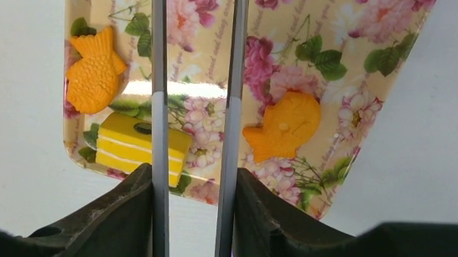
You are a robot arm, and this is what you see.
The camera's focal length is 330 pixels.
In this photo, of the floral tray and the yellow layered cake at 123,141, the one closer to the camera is the floral tray.
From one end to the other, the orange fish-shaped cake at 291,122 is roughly 6.1 centimetres.
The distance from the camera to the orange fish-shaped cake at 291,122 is 21.6 centimetres.
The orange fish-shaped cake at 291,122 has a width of 3.4 centimetres.
